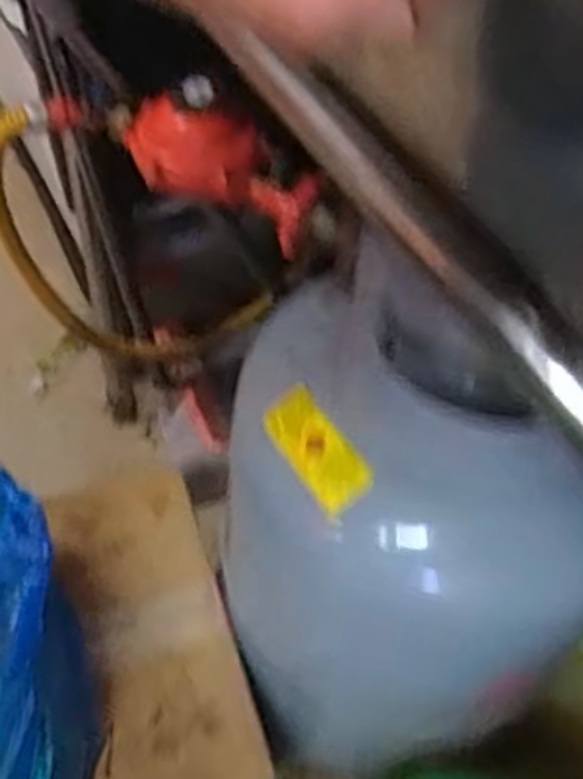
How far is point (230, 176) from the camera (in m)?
0.573
